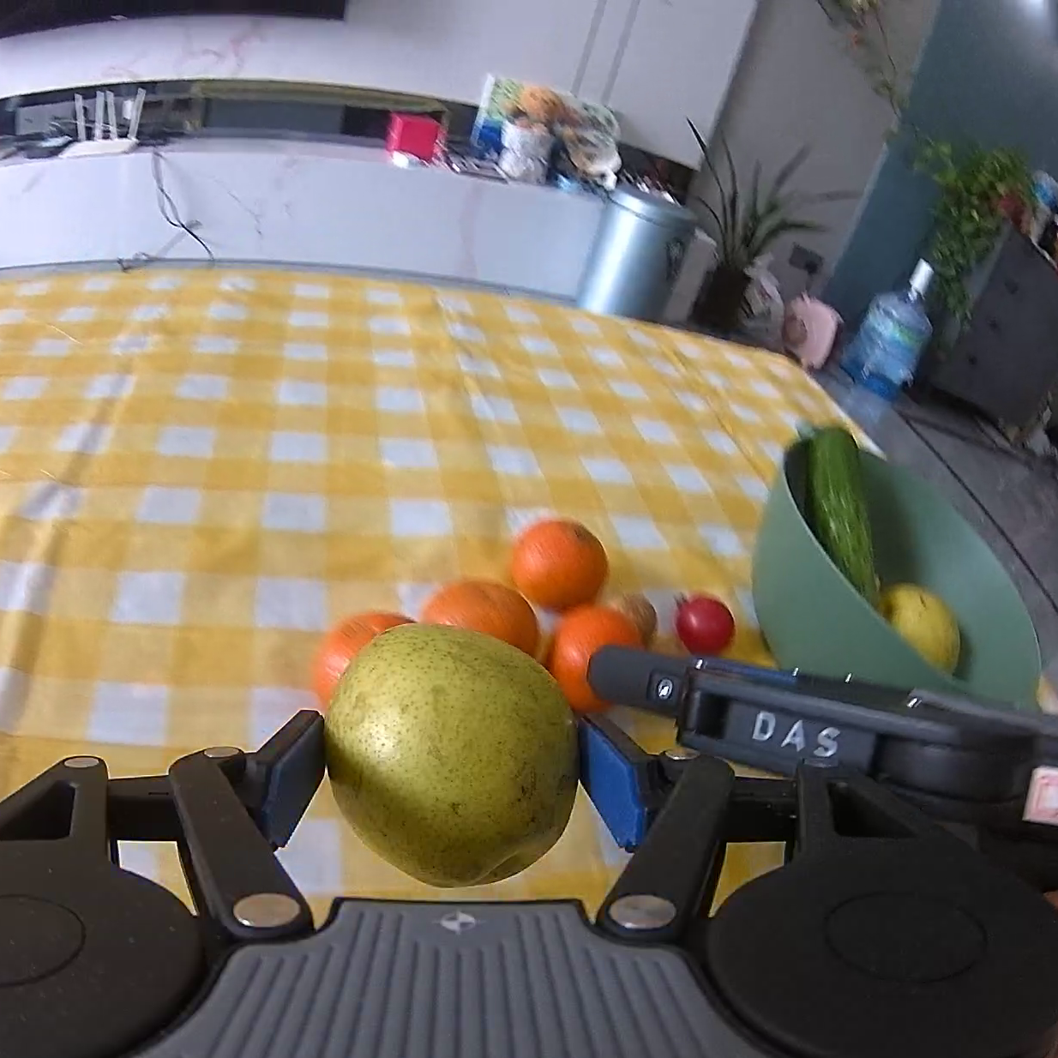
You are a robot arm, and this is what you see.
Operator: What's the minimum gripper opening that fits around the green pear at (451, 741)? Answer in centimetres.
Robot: I'd estimate 5.4 centimetres.
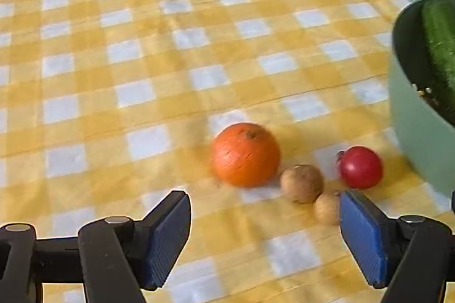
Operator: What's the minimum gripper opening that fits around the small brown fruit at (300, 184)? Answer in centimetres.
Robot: I'd estimate 2.8 centimetres.
